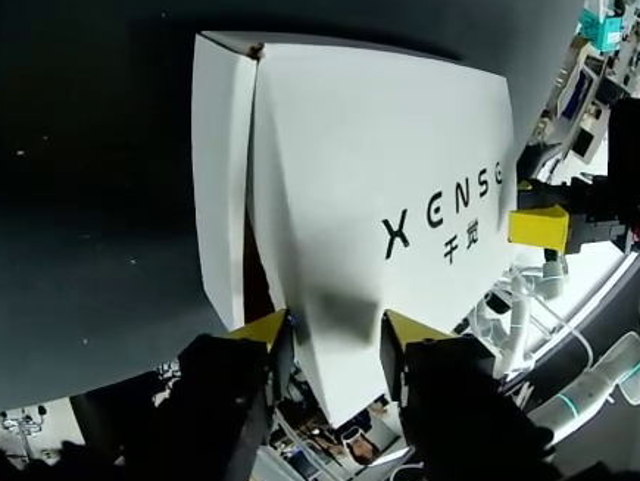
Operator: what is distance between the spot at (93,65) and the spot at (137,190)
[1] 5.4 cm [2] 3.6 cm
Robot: 1
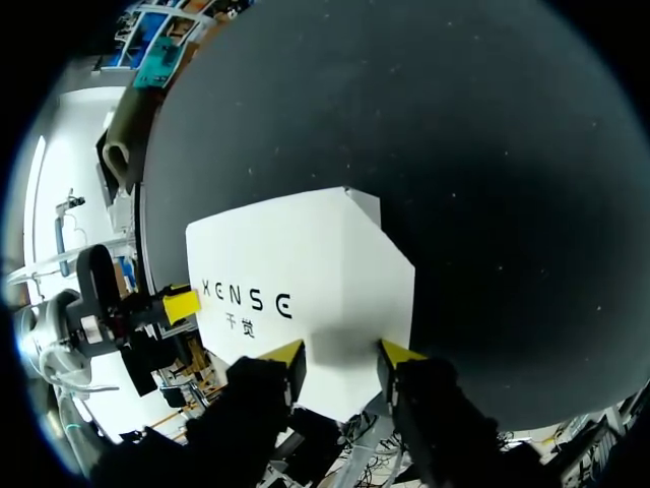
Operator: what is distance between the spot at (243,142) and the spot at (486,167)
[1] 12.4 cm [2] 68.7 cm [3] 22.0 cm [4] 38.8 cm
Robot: 3
